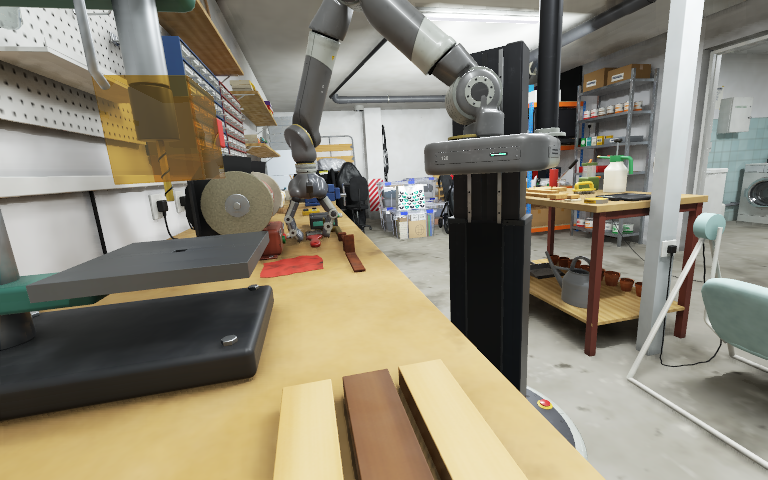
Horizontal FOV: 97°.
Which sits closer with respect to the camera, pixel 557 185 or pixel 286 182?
pixel 557 185

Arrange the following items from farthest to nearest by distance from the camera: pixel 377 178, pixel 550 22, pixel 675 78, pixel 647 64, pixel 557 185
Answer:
1. pixel 377 178
2. pixel 647 64
3. pixel 557 185
4. pixel 675 78
5. pixel 550 22

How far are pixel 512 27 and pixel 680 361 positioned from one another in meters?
3.106

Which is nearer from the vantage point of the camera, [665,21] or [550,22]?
[550,22]

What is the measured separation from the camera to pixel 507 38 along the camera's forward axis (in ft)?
11.769

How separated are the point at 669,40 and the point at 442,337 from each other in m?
2.025

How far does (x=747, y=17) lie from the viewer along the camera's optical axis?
3010 mm

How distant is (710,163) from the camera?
16.113 feet

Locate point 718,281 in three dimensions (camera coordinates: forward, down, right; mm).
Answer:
(1380, 168, 1354)

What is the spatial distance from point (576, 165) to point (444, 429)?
17.194 feet

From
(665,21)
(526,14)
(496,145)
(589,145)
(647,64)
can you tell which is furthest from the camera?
(589,145)

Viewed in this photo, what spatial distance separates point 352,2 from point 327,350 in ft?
2.578

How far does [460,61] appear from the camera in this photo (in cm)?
78.4

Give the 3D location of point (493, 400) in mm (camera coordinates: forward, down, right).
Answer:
(293, 138, 94)

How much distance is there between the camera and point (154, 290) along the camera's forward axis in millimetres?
647

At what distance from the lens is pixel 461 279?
1075 millimetres

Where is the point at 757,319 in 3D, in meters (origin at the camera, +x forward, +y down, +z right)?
(1.293, 0.302, 1.417)

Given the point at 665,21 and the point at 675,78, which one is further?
the point at 665,21

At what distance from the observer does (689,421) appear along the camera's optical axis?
1.393 m

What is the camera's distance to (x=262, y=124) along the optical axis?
3.895 m

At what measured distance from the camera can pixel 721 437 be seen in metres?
1.285

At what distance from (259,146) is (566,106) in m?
4.259

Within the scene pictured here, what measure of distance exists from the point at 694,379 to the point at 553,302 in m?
0.716
